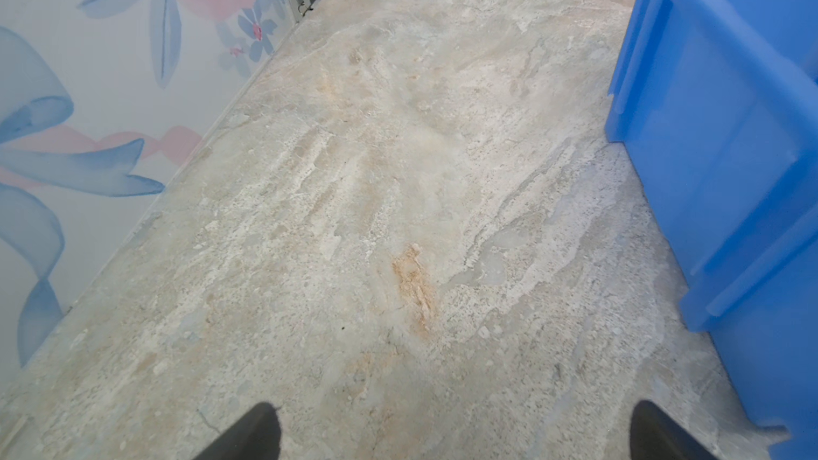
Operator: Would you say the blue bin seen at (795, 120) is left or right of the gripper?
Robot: Right
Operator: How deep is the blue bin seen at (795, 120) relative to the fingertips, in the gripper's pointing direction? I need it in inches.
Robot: Around 2.3 in
